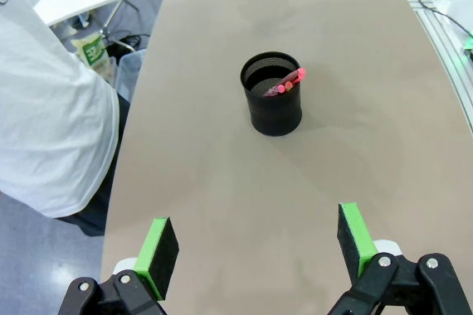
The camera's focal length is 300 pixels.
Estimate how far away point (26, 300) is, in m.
1.278
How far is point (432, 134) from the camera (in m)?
0.418
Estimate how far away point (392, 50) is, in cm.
51.5
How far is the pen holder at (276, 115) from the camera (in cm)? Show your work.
True span ≈ 12.3 cm
Edges: (269, 52), (273, 135)
Apparent span = √((273 - 269)² + (135 - 52)²) = 83 px
Distance from the camera = focal length · true span / apparent span = 300 · 12.3 / 83 = 44.5 cm
